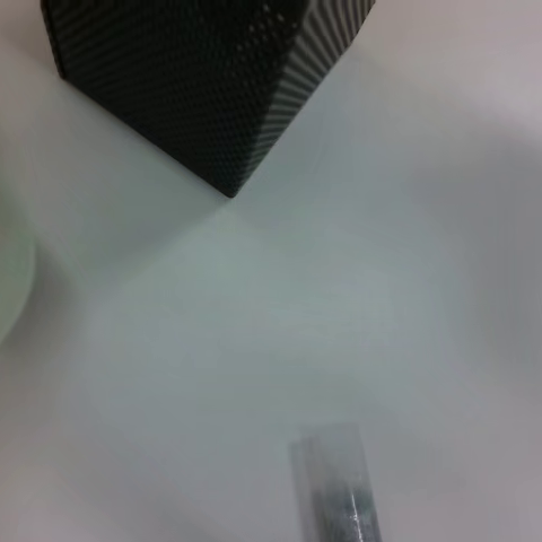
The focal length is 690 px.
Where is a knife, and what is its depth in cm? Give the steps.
Position in the image: (334, 491)
Edge pixels: (294, 493), (369, 480)
Apparent span = sqrt((369 - 294)^2 + (493 - 480)^2) = 76 px
Real span: about 2.3 cm
Depth = focal length * real span / apparent span = 690 * 2.3 / 76 = 20.9 cm
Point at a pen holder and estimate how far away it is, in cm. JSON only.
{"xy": [209, 78], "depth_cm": 17.1}
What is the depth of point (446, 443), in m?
0.212
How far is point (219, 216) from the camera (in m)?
0.224
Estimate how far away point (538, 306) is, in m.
0.223
